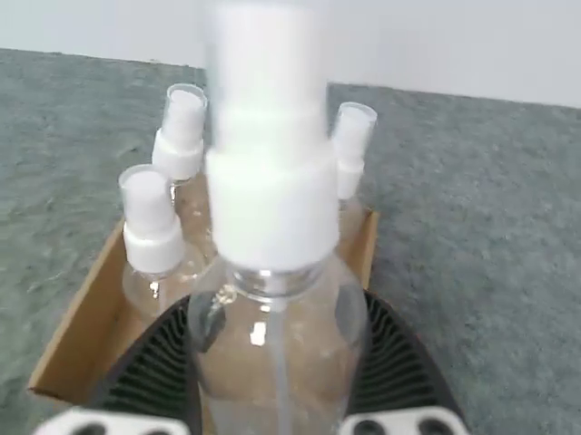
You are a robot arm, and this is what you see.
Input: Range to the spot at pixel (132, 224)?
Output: 19.1 cm
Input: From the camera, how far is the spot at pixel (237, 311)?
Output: 9.0 cm
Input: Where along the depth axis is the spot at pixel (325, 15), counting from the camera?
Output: 34.6 cm
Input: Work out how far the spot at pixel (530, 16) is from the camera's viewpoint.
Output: 35.2 cm
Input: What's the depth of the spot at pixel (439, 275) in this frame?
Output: 30.1 cm
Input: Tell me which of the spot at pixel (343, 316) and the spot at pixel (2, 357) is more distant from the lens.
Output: The spot at pixel (2, 357)
